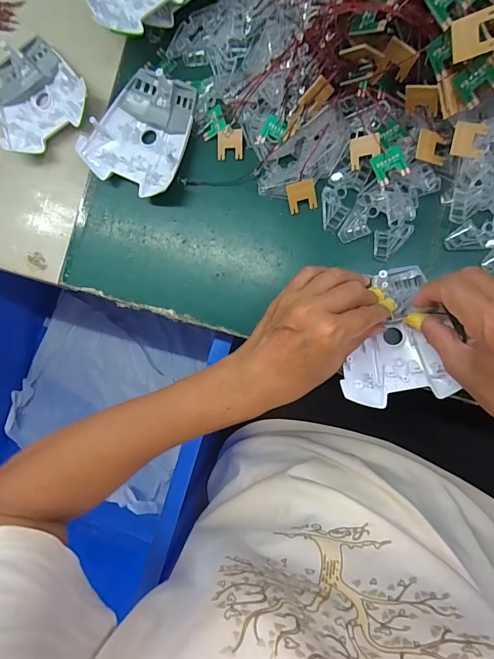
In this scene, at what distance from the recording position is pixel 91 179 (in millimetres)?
379

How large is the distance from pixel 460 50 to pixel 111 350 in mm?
710

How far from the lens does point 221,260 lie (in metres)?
0.35

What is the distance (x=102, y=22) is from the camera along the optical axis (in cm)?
33.1

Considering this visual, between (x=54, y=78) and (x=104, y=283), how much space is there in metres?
0.21

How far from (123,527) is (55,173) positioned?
2.064 ft

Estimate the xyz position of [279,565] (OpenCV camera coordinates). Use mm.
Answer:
(25, 184, 290)

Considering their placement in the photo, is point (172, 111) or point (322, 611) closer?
point (322, 611)

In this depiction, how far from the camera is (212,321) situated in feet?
1.16

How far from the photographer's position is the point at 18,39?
0.40 m

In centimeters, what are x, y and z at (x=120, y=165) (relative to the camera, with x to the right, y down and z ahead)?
(-12.4, -16.0, 36.4)

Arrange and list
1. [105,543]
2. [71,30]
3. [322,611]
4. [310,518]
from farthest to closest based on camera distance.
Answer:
[105,543] > [71,30] > [310,518] > [322,611]

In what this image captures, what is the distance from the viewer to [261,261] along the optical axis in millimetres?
349

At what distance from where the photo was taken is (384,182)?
0.31 meters

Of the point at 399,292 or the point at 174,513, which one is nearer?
the point at 399,292

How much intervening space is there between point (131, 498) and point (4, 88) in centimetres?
65.2

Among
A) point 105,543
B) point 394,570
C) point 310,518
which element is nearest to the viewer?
point 394,570

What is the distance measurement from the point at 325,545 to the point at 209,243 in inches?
11.30

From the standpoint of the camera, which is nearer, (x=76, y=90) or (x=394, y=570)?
(x=394, y=570)

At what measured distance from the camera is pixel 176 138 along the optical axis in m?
0.36

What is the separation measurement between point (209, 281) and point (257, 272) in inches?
1.81

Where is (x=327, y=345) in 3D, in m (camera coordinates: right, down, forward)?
(0.056, 0.012, 0.260)

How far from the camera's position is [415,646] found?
219 millimetres
